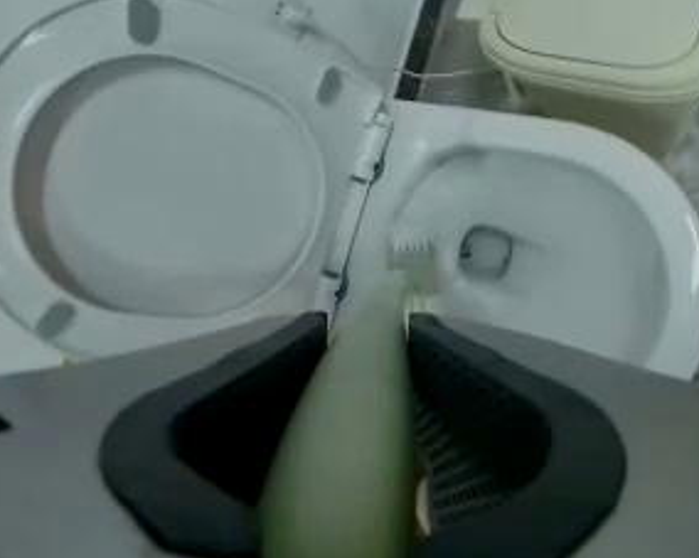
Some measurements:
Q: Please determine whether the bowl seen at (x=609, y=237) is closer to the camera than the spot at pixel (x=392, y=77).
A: yep
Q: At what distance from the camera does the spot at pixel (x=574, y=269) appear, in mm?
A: about 440 millimeters
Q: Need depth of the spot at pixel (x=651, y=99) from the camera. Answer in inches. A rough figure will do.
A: about 11 inches
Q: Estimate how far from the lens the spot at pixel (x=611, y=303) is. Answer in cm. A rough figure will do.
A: about 38 centimeters
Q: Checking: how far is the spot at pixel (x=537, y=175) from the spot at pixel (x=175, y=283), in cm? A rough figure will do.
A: about 43 centimeters
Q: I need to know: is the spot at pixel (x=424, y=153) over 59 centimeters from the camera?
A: nope
